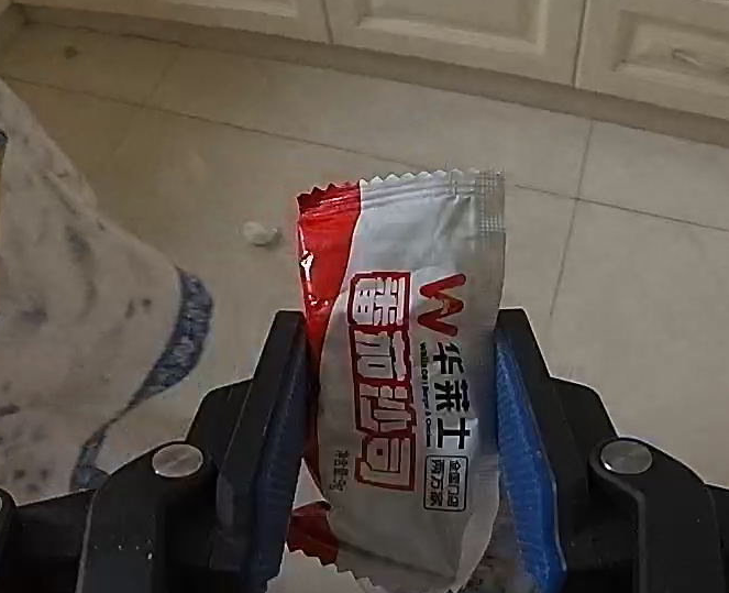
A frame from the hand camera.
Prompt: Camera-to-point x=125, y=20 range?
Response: about 47.5 inches

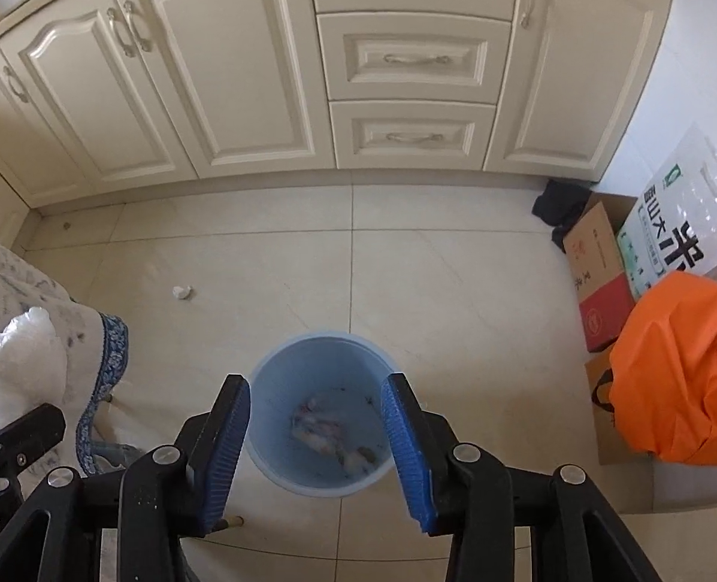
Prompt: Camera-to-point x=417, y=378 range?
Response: about 30.2 inches

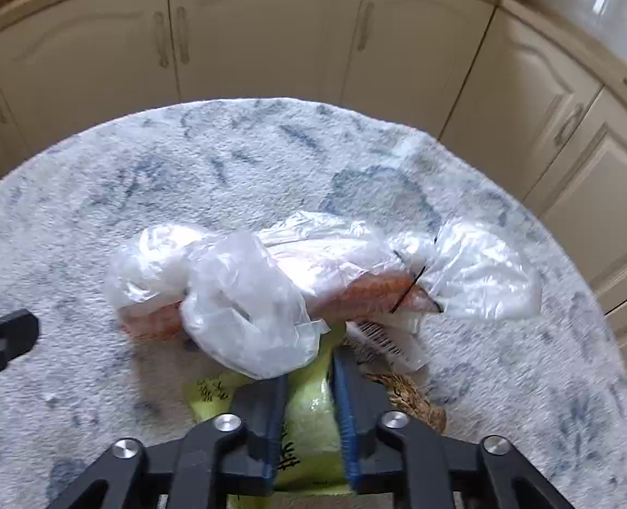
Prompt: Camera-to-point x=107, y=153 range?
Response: about 7.9 inches

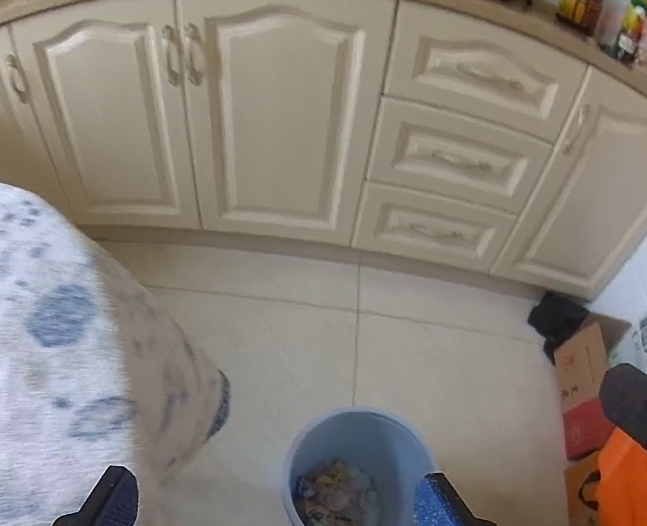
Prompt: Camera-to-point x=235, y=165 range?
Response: about 38.1 inches

